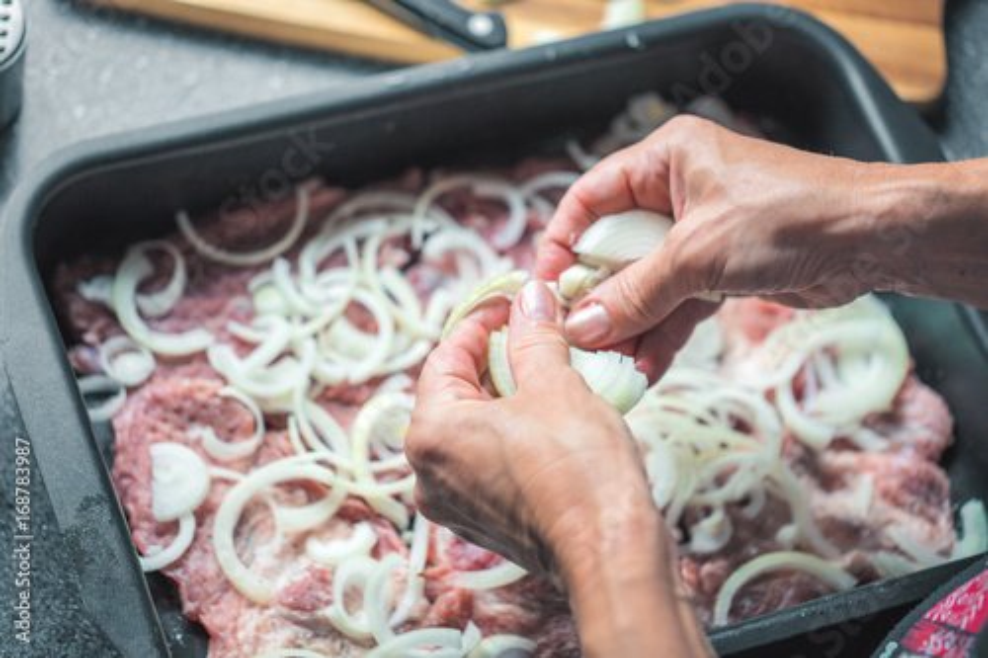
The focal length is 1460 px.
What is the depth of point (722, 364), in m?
0.74
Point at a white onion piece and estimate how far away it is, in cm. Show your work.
Position in the image: (775, 566)
Edges: (718, 593), (852, 575)
Span in the image = sqrt((852 - 718)**2 + (593 - 575)**2) = 135 px
Real span ~ 6.3 cm
Distance from the camera = focal length * real span / span in the image = 1460 * 6.3 / 135 = 68.1 cm
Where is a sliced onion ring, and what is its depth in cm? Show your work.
Position in the image: (176, 481)
Edges: (174, 518), (176, 443)
Span in the image = sqrt((176 - 174)**2 + (518 - 443)**2) = 75 px
Real span ~ 3.4 cm
Distance from the camera = focal length * real span / span in the image = 1460 * 3.4 / 75 = 66.2 cm
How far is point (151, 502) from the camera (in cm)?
65.7
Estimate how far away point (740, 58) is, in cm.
76.9
